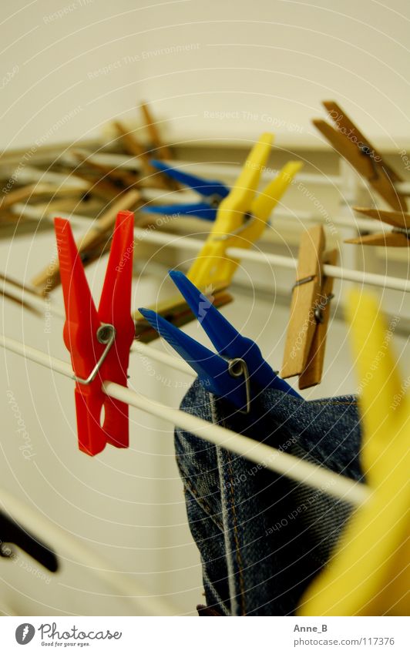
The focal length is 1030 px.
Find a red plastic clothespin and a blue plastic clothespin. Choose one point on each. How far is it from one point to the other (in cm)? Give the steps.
Red plastic clothespin: at (99, 336), depth ~ 35.0 cm
Blue plastic clothespin: at (230, 347), depth ~ 33.4 cm
Offset across the image ~ 4.4 cm
Depth offset = 35.0 - 33.4 = 1.6 cm
Straight-line distance = sqrt(offset across the image**2 + depth offset**2) = sqrt(4.4**2 + 1.6**2) = 4.7 cm
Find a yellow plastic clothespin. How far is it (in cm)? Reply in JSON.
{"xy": [240, 216], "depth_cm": 46.1}
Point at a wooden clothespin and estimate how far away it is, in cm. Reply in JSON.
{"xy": [308, 310], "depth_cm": 38.8}
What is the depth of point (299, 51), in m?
0.56
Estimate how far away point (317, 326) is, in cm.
38.7
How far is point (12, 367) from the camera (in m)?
0.62
